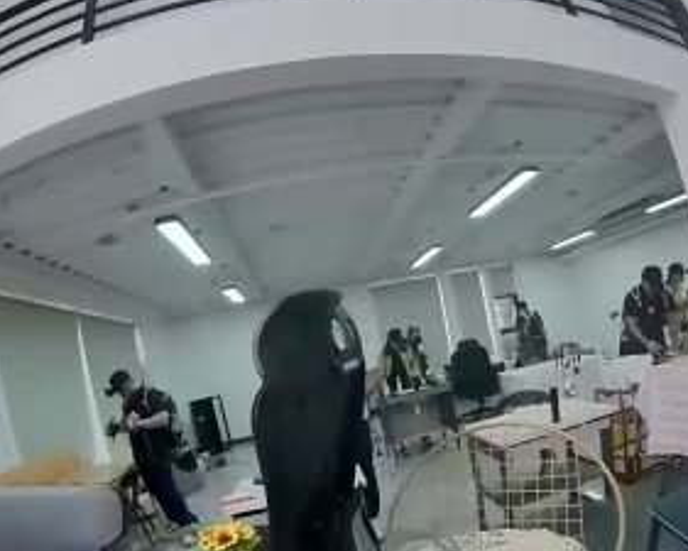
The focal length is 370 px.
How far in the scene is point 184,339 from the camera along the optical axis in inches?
187.13

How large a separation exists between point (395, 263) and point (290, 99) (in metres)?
2.96

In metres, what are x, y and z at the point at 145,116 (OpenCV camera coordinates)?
(-0.951, -0.826, 1.734)

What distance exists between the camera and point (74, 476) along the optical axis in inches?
105.35

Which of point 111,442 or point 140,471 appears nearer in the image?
point 140,471

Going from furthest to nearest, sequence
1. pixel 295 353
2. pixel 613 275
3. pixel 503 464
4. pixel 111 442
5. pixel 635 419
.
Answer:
pixel 613 275 > pixel 111 442 > pixel 635 419 > pixel 503 464 > pixel 295 353

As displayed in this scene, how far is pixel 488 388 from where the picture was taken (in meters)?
4.29

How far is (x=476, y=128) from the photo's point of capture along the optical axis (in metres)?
3.02

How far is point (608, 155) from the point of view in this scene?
10.932ft

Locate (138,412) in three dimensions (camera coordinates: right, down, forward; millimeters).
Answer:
(-1721, 1048, 2664)

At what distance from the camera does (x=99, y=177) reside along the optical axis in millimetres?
2453

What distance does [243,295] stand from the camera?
4.95 meters

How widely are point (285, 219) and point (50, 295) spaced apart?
2618mm

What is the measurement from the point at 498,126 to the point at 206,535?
3387 mm

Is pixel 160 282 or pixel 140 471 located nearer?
pixel 140 471

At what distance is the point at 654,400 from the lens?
1310mm

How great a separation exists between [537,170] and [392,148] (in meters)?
1.27

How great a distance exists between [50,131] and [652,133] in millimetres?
4272

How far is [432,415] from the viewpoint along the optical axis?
12.129 feet

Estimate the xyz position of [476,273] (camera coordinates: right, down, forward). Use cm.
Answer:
(178.1, -8.1, 494.4)

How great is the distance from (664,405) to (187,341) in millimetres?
4995

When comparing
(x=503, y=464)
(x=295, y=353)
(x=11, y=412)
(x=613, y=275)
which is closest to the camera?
(x=295, y=353)

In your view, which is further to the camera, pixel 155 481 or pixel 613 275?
pixel 613 275
